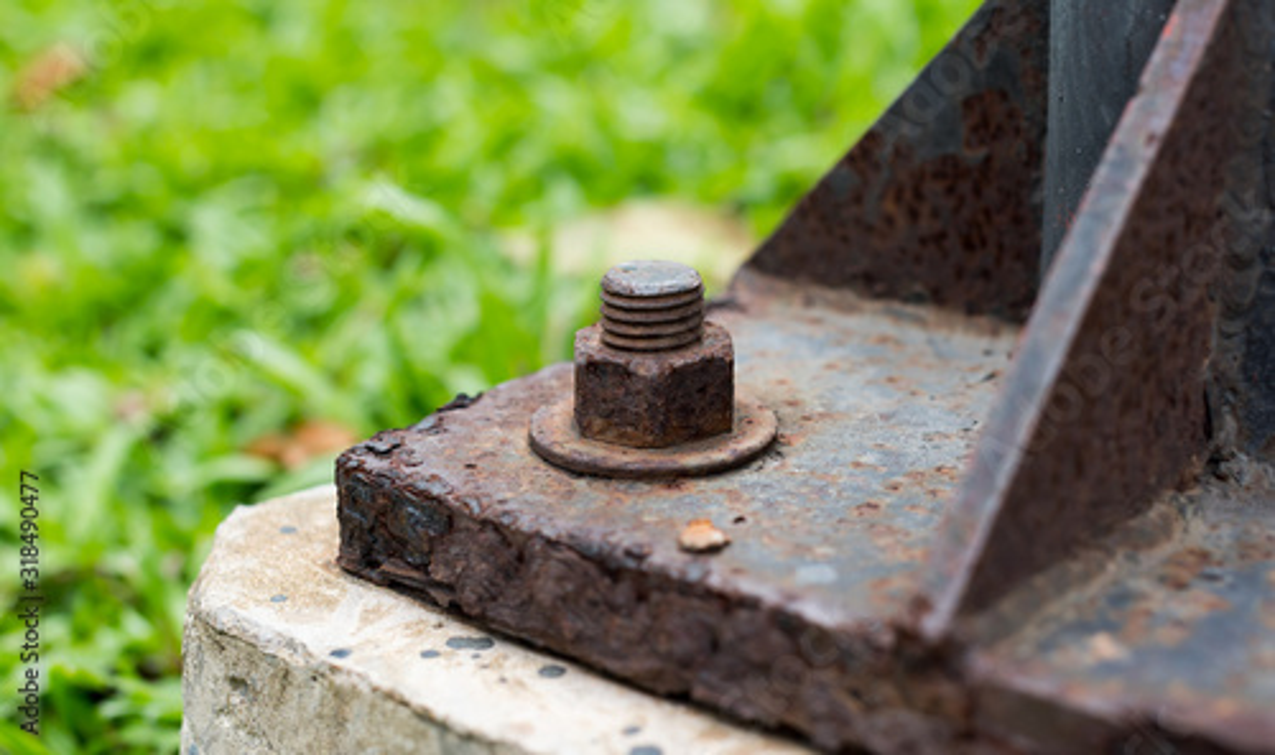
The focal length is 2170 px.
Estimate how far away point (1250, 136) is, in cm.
41.5
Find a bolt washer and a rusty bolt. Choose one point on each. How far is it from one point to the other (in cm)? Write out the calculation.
Bolt washer: pixel (654, 460), depth: about 44.4 cm
Rusty bolt: pixel (654, 360), depth: about 44.8 cm
Gap in the image plane: about 2.0 cm
Depth gap = 44.8 - 44.4 = 0.4 cm
Total distance = sqrt(gap in the image plane^2 + depth gap^2) = sqrt(2.0^2 + 0.4^2) = 2.0 cm
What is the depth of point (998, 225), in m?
0.525
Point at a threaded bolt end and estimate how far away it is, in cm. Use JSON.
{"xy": [651, 307], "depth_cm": 44.7}
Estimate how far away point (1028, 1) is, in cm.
50.3
